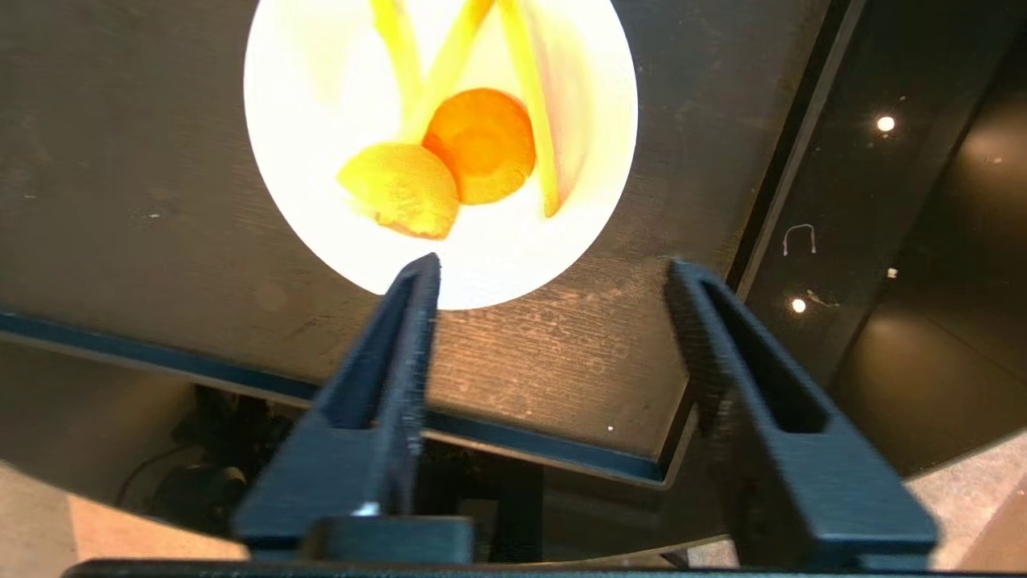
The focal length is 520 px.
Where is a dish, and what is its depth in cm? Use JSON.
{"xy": [320, 120], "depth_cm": 18.6}
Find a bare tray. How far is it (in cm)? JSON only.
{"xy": [121, 161], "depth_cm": 22.6}
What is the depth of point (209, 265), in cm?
23.9
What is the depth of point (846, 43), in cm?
17.8
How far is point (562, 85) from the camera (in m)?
0.183
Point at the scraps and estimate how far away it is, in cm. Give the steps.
Position in the image: (481, 144)
Edges: (448, 36), (448, 234)
Apparent size = 234 − 36 = 198 px
Real size ≈ 7.0 cm
Depth = focal length × real size / apparent size = 520 × 7.0 / 198 = 18.4 cm
